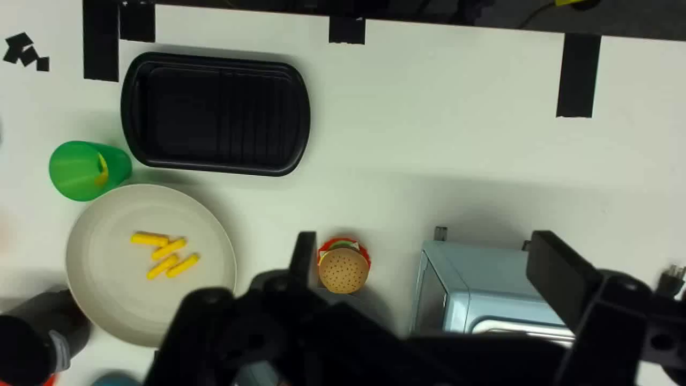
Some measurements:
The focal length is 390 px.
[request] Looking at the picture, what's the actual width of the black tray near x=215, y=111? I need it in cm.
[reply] Roughly 15.4 cm.
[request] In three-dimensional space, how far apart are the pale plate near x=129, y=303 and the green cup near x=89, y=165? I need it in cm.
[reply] I'd say 21.8 cm.
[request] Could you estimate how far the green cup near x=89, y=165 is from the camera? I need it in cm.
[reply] The camera is 52.9 cm from the green cup near x=89, y=165.
